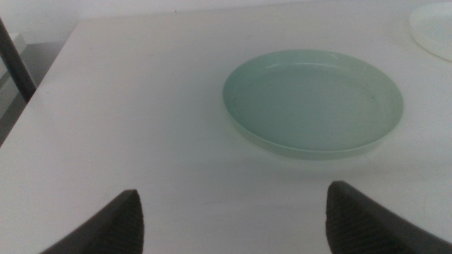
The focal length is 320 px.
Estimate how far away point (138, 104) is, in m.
0.379
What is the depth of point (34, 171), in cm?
30.6
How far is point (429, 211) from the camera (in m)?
0.249
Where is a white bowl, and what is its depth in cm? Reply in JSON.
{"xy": [431, 28], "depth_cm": 49.4}
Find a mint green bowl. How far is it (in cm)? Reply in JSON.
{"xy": [313, 102], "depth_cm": 36.0}
